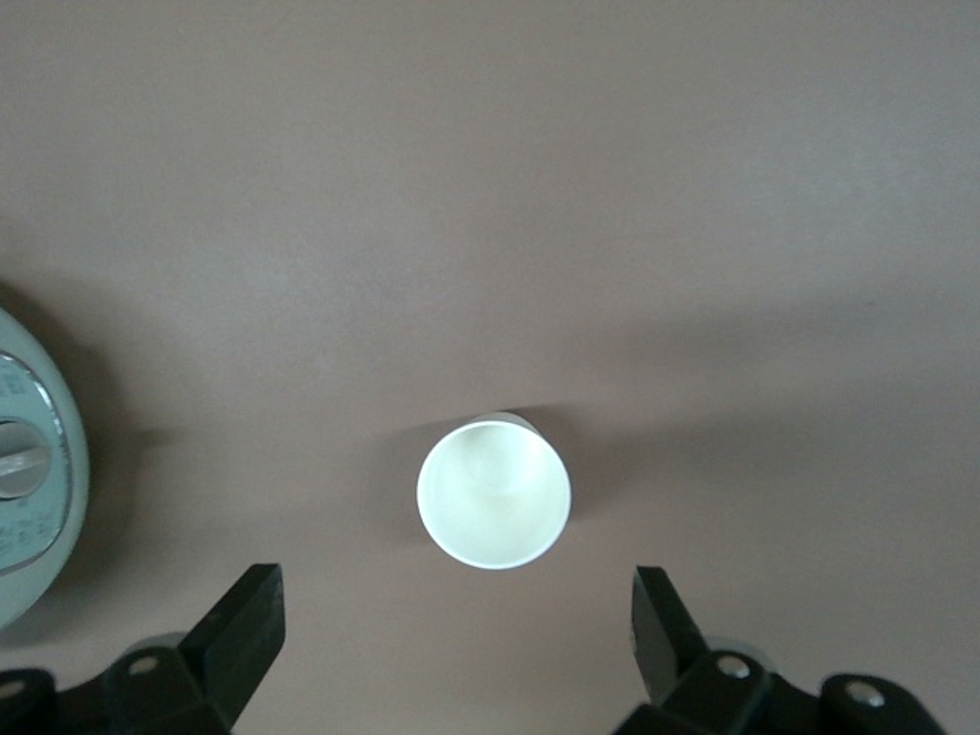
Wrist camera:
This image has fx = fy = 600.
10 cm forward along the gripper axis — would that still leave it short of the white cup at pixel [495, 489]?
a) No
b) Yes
b) Yes

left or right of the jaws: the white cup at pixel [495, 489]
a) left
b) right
b) right

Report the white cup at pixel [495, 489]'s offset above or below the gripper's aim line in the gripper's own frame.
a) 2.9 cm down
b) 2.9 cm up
a) 2.9 cm down

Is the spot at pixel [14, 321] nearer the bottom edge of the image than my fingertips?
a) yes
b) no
b) no

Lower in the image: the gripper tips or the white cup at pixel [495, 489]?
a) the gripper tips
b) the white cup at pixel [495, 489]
a) the gripper tips

